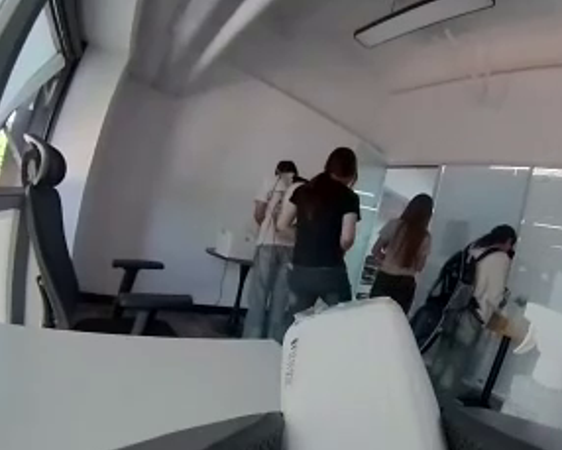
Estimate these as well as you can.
The range from the camera to the spot at pixel (169,138) is 2.87 m.
As far as I can tell, the spot at pixel (486,132) is 2.83 m from the camera.
Out of the spot at pixel (272,46) and the spot at pixel (468,299), the one further from the camera is the spot at pixel (272,46).
The camera depth at the spot at pixel (443,26) is 2.53 m.
Of the spot at pixel (515,22) and the spot at pixel (466,205), the one with the larger depth is the spot at pixel (466,205).
The distance separating the spot at pixel (468,299) and the spot at pixel (486,132) is roughly 2.16 m.
